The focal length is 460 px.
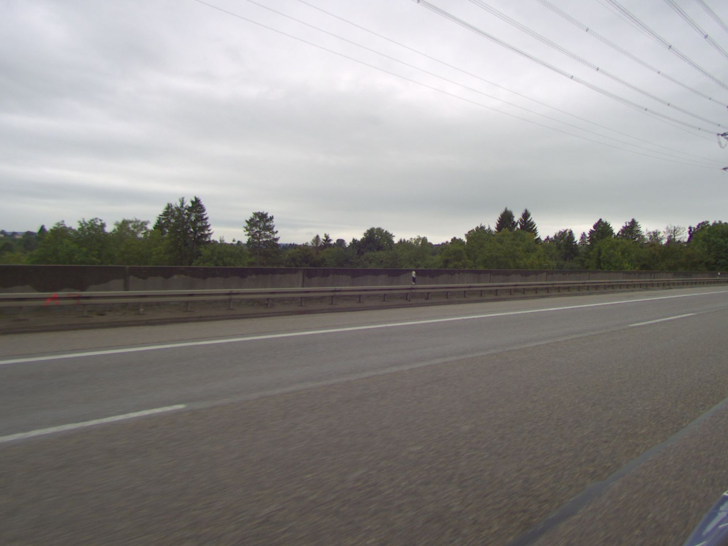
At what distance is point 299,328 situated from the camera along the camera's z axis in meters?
11.1

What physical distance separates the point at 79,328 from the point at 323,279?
339 inches

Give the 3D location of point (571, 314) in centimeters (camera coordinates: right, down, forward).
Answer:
(684, 131, 1506)

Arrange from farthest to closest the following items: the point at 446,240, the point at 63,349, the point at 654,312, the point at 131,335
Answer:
the point at 446,240 > the point at 654,312 > the point at 131,335 > the point at 63,349

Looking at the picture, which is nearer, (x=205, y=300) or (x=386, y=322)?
(x=386, y=322)

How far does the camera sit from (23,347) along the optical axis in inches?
324

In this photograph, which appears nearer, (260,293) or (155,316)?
(155,316)

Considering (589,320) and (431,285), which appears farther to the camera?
(431,285)

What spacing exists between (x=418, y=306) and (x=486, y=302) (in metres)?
3.95

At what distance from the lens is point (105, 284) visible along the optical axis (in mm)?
13161

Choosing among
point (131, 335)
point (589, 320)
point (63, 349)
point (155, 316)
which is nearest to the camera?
point (63, 349)

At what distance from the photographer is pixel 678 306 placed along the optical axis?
18.2 meters

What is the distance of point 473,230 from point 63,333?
65.4 metres

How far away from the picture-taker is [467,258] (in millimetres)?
67636

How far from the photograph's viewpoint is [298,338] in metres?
9.65

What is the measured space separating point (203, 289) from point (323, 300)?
5144mm

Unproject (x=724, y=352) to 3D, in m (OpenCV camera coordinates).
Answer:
(6.70, 1.41, 8.46)

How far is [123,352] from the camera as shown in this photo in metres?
7.91

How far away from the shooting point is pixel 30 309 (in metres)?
12.1

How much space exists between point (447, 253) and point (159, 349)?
63.2 meters

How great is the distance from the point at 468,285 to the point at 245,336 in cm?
1426

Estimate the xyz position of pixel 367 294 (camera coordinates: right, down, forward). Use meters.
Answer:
(0.16, 0.86, 19.33)

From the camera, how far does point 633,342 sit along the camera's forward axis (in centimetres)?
924
